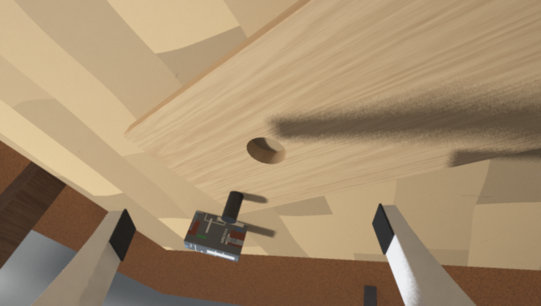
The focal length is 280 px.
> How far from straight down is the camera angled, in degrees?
52 degrees
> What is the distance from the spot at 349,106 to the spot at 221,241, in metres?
0.186 m
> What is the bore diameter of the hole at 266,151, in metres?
0.024 m
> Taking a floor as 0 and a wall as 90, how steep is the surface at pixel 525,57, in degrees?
0 degrees
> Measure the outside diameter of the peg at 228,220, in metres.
0.011 m
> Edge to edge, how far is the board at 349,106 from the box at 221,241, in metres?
0.035 m
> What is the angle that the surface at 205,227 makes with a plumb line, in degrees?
0 degrees
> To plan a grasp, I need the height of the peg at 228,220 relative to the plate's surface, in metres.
0.021 m
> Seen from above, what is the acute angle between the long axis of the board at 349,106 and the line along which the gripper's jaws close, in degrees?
40 degrees
